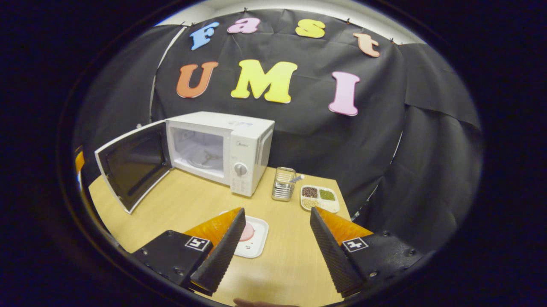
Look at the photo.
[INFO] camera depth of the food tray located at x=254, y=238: 29.7 centimetres
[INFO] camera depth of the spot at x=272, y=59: 56.2 centimetres
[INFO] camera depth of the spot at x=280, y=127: 69.2 centimetres
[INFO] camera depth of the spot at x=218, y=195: 43.0 centimetres
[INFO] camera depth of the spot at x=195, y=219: 30.7 centimetres
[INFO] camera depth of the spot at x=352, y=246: 6.0 centimetres
